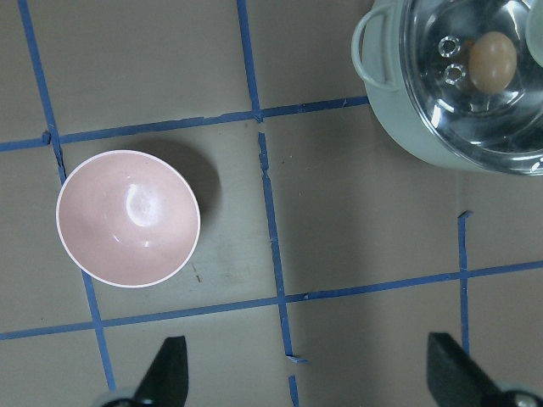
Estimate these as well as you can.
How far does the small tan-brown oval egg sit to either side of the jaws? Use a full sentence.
The lateral offset of the small tan-brown oval egg from the gripper fingertips is 200 millimetres right.
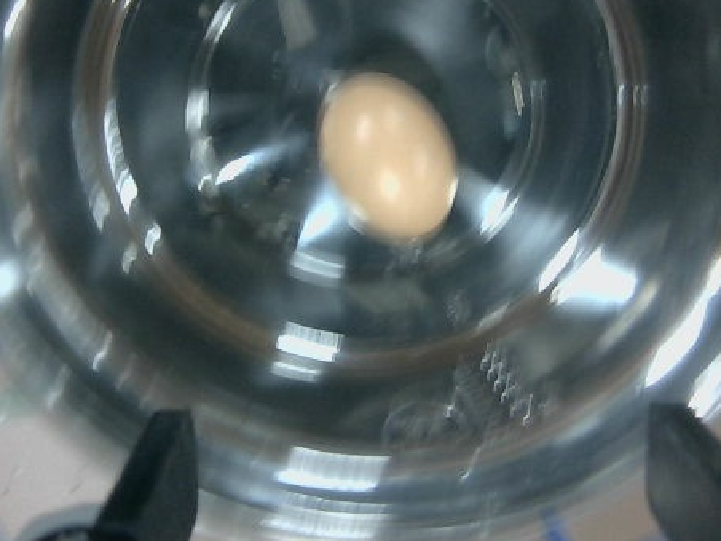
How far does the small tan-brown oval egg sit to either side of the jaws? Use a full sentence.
The lateral offset of the small tan-brown oval egg from the gripper fingertips is 3 millimetres left.
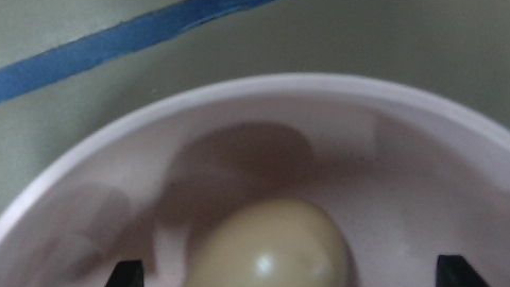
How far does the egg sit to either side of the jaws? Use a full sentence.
The lateral offset of the egg from the gripper fingertips is 7 millimetres left.
